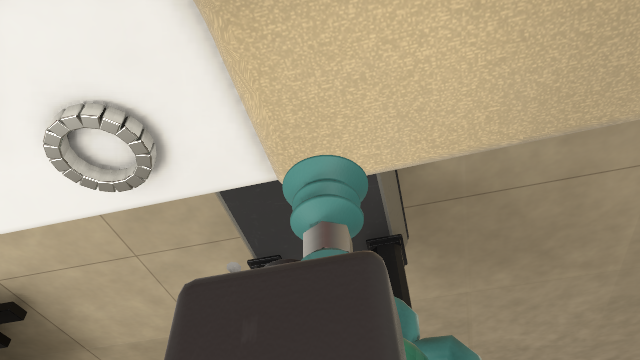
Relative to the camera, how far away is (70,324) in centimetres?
206.7

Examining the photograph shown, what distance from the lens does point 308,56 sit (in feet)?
0.880

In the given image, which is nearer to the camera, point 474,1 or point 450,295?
point 474,1

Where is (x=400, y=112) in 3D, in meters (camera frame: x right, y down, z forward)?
(0.051, -0.043, 0.298)

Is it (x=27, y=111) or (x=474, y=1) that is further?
(x=27, y=111)

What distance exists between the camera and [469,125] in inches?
12.06

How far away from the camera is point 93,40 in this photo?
29.5 cm

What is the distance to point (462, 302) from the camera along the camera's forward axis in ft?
6.623

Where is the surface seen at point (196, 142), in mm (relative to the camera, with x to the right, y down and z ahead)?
(-94, -29, 356)

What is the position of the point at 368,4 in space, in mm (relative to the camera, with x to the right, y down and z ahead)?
(26, -94, 248)

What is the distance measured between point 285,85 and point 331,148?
0.058 metres

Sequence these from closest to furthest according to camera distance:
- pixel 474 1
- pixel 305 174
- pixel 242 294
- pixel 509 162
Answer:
pixel 242 294, pixel 305 174, pixel 474 1, pixel 509 162

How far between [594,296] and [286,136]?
2.154m

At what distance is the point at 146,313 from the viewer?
2.018 meters

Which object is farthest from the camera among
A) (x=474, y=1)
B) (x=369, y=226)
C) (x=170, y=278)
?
(x=170, y=278)

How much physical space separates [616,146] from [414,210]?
0.637 meters

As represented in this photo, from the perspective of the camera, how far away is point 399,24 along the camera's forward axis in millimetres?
256

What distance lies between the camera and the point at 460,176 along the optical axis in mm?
1482

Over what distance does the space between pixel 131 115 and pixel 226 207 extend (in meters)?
0.866

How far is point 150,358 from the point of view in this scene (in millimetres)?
2318

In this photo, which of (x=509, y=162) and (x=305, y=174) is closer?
(x=305, y=174)

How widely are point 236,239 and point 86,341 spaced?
3.558 feet

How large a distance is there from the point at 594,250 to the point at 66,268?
201.7 cm
